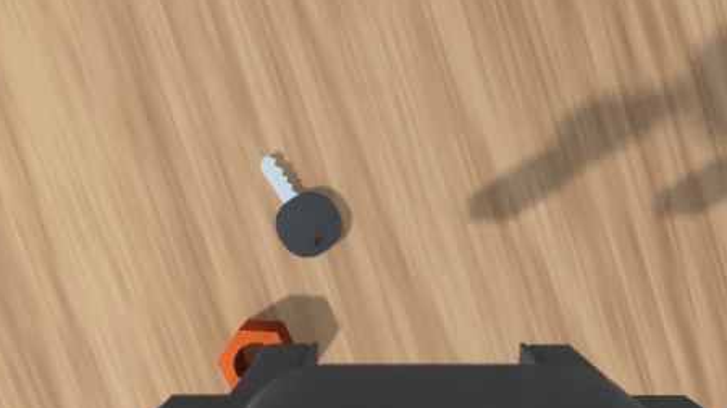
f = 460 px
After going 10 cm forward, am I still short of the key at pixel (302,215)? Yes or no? No
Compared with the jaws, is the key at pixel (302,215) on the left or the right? Left
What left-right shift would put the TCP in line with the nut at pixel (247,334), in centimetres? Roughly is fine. Left 6 cm
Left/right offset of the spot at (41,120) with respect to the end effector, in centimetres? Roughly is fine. Left 15 cm
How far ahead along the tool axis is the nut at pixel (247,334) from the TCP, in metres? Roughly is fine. 0.04 m
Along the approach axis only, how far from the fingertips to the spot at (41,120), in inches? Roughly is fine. 2 in
